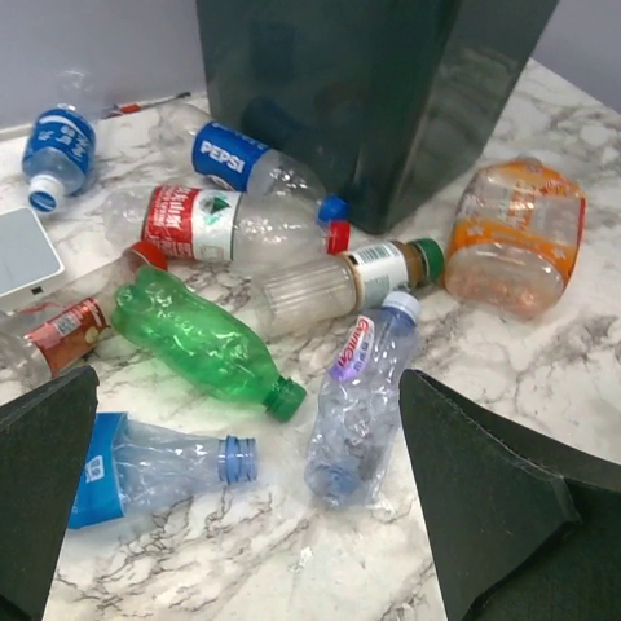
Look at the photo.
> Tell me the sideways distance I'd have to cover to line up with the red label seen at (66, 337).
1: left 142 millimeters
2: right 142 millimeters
1
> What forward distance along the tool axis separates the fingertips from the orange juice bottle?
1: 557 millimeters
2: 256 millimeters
2
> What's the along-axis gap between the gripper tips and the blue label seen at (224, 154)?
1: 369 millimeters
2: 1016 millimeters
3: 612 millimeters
1
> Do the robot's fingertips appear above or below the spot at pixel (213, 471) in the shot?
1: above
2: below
1
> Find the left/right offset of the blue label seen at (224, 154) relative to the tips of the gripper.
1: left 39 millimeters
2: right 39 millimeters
1
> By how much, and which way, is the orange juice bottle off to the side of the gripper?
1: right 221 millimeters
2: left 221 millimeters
1
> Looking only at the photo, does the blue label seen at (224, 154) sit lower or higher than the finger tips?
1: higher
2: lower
1
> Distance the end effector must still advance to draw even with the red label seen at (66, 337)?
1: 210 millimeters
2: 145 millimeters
2
